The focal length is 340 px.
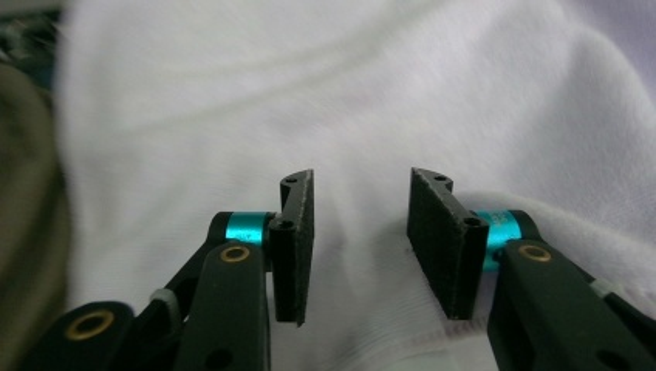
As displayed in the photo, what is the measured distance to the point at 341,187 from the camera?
18.4 cm

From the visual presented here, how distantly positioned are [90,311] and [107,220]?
17.7 centimetres

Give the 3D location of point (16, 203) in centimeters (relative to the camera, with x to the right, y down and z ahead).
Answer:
(-18.2, 1.1, 19.5)

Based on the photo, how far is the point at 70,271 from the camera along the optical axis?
20.2cm

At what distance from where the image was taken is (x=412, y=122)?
0.636 ft

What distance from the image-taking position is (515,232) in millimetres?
77

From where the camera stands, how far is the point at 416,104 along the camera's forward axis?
0.645 feet

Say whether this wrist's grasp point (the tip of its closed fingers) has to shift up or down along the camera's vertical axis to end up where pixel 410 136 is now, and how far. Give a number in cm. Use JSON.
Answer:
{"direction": "up", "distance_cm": 3.4}

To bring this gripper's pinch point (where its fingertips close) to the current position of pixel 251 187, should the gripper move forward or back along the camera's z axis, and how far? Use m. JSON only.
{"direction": "forward", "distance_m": 0.079}

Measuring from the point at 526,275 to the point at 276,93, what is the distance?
0.183 m

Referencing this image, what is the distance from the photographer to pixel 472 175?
0.582ft

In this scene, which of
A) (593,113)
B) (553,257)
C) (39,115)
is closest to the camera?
(553,257)

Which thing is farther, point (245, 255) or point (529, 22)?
point (529, 22)

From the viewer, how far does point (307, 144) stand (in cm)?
19.8

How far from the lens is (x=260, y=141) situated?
203 mm

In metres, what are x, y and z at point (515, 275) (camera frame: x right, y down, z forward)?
(0.035, 0.017, 0.062)

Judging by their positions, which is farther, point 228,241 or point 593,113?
point 593,113

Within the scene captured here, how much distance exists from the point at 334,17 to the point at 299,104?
0.065 meters

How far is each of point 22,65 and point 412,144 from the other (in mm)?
1076

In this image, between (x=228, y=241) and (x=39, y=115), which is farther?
(x=39, y=115)

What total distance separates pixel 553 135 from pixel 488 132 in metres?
0.031

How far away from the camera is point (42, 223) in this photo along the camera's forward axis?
0.203 metres

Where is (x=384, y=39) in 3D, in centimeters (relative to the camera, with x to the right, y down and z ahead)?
(3.5, -9.0, 20.8)

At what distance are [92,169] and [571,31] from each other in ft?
0.979

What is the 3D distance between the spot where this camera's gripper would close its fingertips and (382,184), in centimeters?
7.3

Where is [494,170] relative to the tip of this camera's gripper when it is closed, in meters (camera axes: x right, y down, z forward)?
(0.079, -0.014, 0.065)

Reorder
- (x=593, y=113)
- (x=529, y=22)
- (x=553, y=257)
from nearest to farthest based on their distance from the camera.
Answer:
1. (x=553, y=257)
2. (x=593, y=113)
3. (x=529, y=22)
